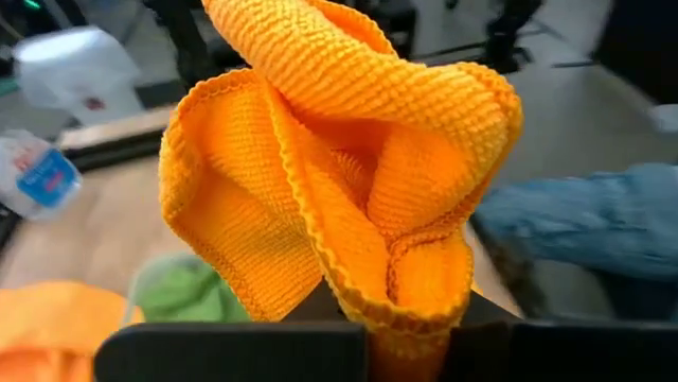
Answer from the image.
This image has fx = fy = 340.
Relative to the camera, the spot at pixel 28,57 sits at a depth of 1.995m.
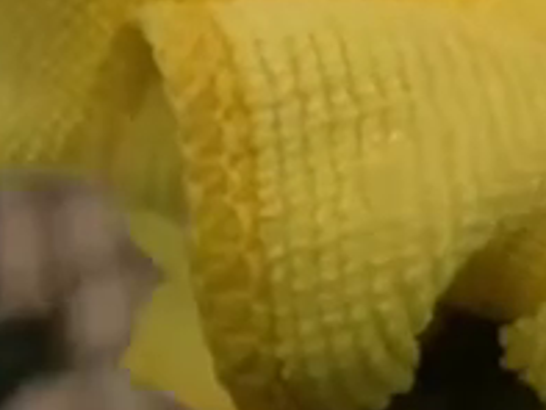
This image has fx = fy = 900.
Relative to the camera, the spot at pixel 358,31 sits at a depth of 0.081m.
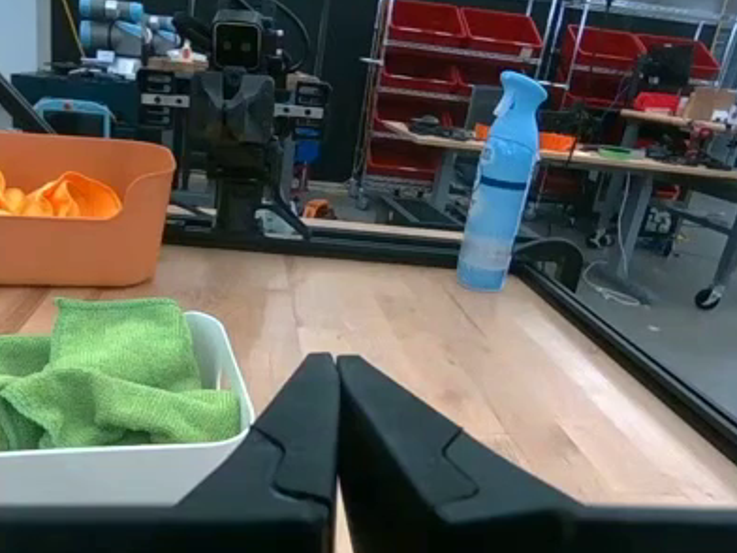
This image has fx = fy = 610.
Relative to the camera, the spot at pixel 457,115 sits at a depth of 4.095m.
